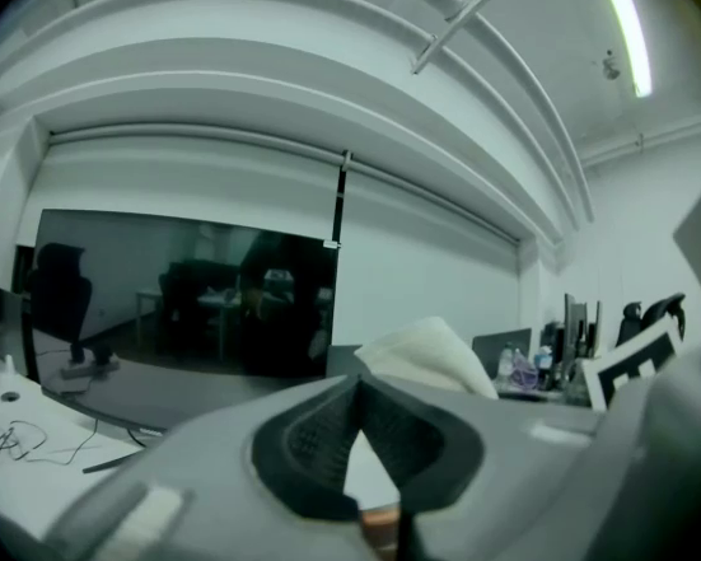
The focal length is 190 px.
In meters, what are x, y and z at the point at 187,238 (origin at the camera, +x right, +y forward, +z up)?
(-0.202, 0.193, 0.052)

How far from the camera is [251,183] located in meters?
0.523

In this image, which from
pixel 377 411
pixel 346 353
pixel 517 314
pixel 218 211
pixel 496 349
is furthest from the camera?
pixel 517 314

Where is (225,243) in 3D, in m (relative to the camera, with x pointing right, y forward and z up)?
(-0.159, 0.217, 0.047)

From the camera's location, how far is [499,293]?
102.9 cm

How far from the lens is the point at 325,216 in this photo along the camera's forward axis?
0.624 metres

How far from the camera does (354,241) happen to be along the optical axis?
2.176ft

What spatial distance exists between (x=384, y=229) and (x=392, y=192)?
6.76 inches

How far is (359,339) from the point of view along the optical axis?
2.140 ft

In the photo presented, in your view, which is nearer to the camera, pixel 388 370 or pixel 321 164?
pixel 388 370

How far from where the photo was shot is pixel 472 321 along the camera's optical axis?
2.963 feet

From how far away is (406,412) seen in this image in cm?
6.7

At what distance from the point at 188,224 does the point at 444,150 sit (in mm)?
908

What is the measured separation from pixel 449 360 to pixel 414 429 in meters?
0.130

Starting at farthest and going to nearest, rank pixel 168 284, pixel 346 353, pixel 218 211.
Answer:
pixel 218 211
pixel 346 353
pixel 168 284

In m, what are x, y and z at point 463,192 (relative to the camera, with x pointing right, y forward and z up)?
(0.520, 0.763, 0.403)

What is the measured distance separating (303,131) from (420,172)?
46.2cm

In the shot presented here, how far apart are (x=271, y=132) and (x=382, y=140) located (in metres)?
0.365

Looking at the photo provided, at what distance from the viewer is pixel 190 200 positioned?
44.6cm

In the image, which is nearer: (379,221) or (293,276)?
(293,276)

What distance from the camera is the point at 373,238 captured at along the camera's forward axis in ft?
2.272

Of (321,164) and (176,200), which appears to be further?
(321,164)

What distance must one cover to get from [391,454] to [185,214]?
684 mm
